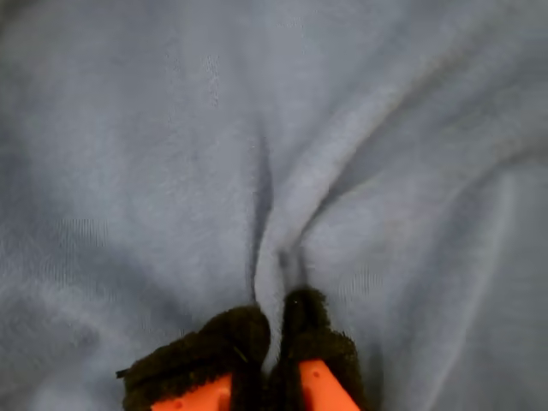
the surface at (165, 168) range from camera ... 10.1 centimetres
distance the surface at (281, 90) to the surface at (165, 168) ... 4.7 centimetres
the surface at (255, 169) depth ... 9.7 centimetres
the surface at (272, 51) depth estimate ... 9.6 centimetres
